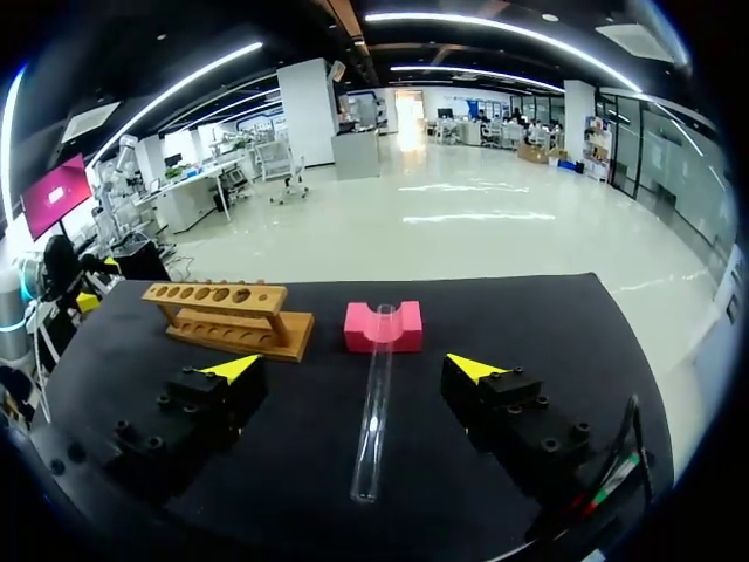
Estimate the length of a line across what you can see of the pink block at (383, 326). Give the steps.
True size ≈ 7.8 cm
Edge pixels: (344, 328), (421, 326)
Apparent size = √((421 - 344)² + (328 - 326)²) = 77 px
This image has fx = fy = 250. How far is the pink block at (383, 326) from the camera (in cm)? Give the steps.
Distance from the camera = focal length · true size / apparent size = 250 · 7.8 / 77 = 25.3 cm
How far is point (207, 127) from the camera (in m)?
4.763
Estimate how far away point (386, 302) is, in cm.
32.5
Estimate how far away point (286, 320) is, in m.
0.298
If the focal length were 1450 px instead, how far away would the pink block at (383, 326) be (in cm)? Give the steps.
Distance from the camera = focal length · true size / apparent size = 1450 · 7.8 / 77 = 146.9 cm
